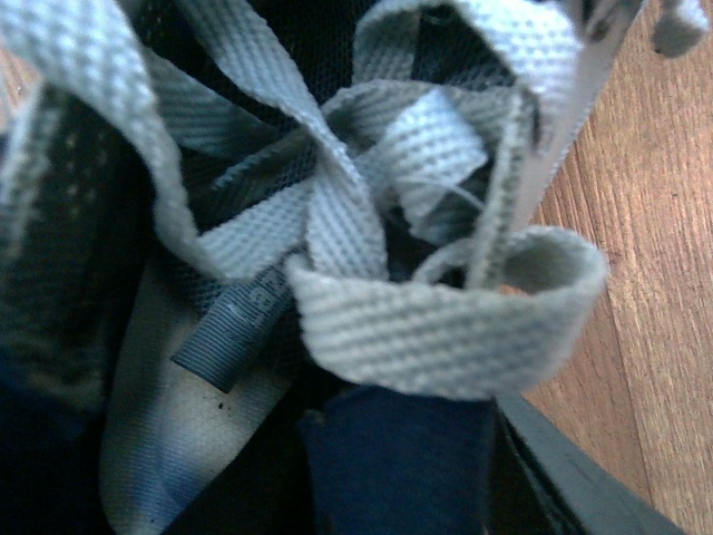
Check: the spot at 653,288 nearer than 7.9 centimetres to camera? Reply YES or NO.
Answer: NO
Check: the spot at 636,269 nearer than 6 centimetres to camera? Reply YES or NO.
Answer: NO
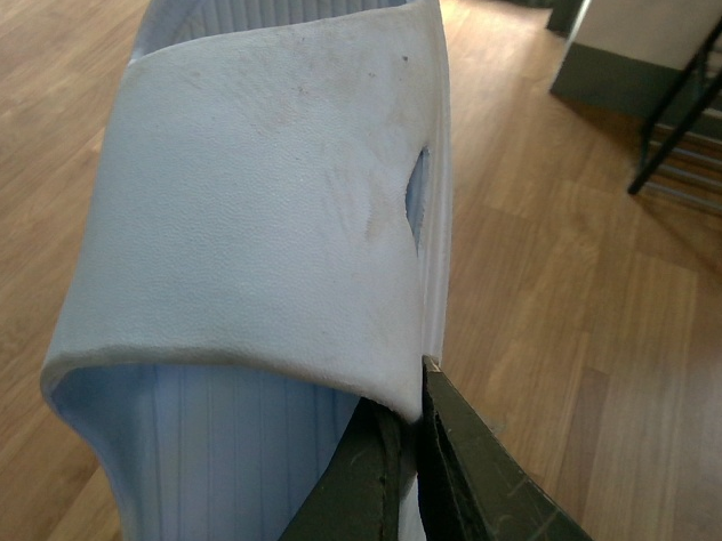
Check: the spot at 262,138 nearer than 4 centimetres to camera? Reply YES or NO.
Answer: NO
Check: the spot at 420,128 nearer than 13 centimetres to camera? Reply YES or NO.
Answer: YES
